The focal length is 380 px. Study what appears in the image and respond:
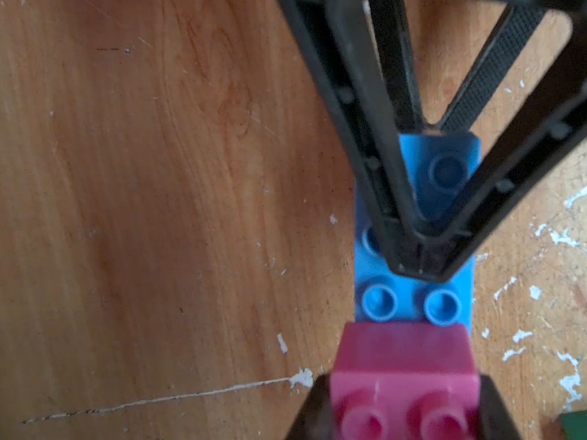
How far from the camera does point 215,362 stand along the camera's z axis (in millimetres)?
226

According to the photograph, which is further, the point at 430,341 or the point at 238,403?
the point at 238,403

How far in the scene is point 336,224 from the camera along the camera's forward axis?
183 millimetres

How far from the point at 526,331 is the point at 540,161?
0.135 metres

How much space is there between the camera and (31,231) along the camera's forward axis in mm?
243

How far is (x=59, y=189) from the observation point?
23.0 centimetres

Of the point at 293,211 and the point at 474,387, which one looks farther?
the point at 293,211

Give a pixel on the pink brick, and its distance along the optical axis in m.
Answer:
[402,375], 0.082 m

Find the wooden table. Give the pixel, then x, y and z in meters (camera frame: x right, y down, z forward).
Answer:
(86,146), at (-0.096, -0.035, 0.219)

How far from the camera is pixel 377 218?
0.268 feet

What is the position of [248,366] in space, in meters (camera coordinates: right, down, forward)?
(-0.020, 0.071, 0.220)

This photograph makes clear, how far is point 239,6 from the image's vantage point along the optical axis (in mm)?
173

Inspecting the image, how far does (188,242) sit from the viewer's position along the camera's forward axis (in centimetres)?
21.3

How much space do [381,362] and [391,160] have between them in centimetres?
4.3

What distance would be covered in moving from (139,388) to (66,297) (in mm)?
60

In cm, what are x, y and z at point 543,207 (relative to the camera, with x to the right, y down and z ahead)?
(10.9, -0.4, 14.6)

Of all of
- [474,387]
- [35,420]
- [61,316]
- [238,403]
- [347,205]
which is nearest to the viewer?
[474,387]

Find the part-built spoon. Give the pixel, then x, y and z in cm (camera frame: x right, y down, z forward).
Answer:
[414,299], at (3.2, 1.9, 9.7)

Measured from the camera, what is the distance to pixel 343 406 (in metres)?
0.086
